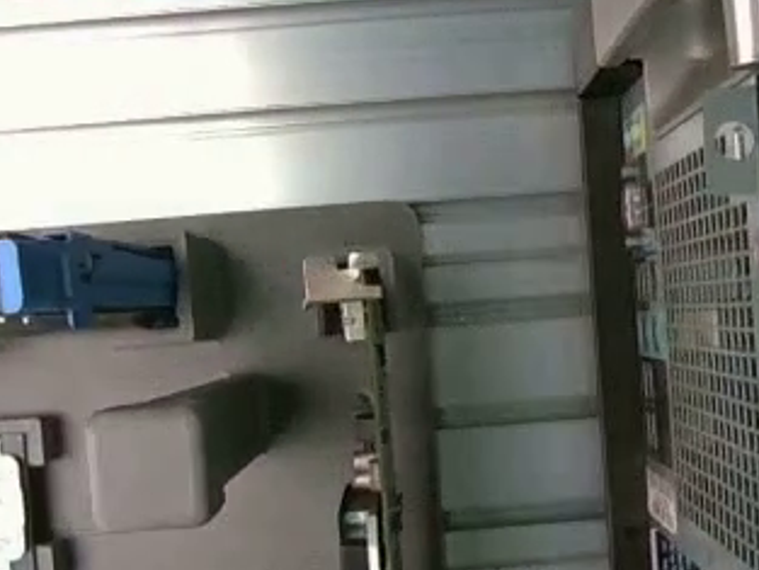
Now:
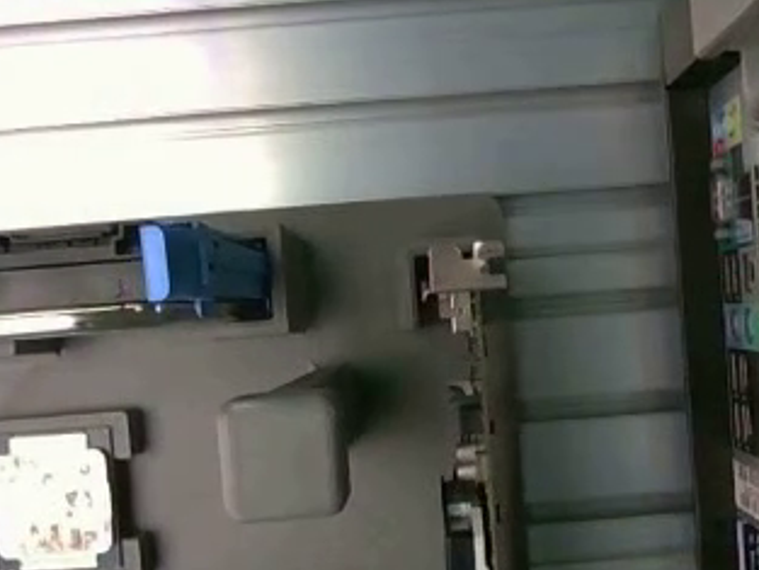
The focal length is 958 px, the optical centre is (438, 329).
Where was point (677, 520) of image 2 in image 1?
[595, 526]
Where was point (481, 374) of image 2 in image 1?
[378, 383]
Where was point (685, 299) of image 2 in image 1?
[597, 307]
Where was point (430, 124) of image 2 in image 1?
[346, 132]
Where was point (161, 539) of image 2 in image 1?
[76, 546]
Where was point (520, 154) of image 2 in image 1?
[435, 161]
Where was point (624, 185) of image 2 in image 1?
[549, 192]
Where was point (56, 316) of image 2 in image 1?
out of view
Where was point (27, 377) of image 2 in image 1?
out of view
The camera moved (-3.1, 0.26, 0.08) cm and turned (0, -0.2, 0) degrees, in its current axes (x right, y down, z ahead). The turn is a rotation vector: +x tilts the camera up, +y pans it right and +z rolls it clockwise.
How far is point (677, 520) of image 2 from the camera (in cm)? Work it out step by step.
Same point in image 1: (595, 526)
Lens distortion: small
With the camera's turn undone = (595, 526) rotated by (0, 0.2, 0) degrees = (598, 526)
Parallax in x = 598 - 677 = -79 px
Pixels from centre = 598 - 438 = 160 px
Depth = (focal length * move right - pixels from centre * move ahead) / parallax = (958 * (-3.1) - 160 * 0.08) / (-79) = (-2969.8 - 12.8) / (-79) = -2982.6 / (-79) = 37.8 cm
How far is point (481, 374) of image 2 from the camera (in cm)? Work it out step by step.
Same point in image 1: (378, 383)
Lens distortion: small
With the camera's turn undone = (378, 383) rotated by (0, 0.2, 0) degrees = (381, 383)
Parallax in x = 381 - 481 = -100 px
Pixels from centre = 381 - 438 = -57 px
Depth = (focal length * move right - pixels from centre * move ahead) / parallax = (958 * (-3.1) - (-57) * 0.08) / (-100) = (-2969.8 - (-4.56)) / (-100) = -2965.24 / (-100) = 29.7 cm
